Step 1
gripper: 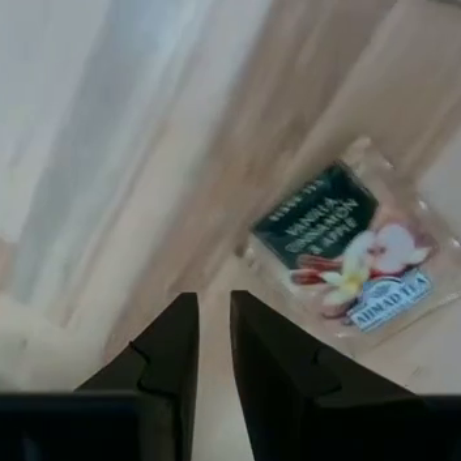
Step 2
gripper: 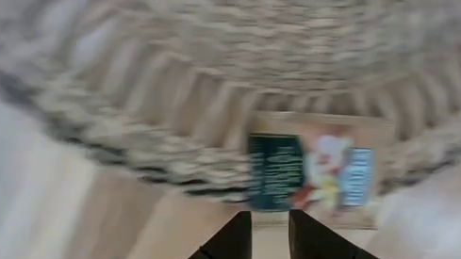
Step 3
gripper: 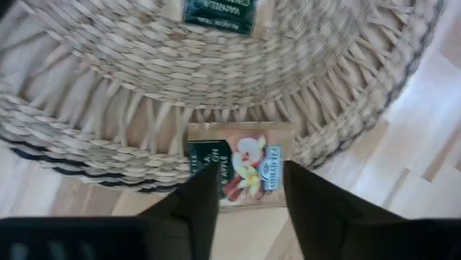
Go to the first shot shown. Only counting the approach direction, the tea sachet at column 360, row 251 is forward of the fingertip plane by 61mm.
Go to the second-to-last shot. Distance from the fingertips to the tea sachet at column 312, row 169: 73mm.
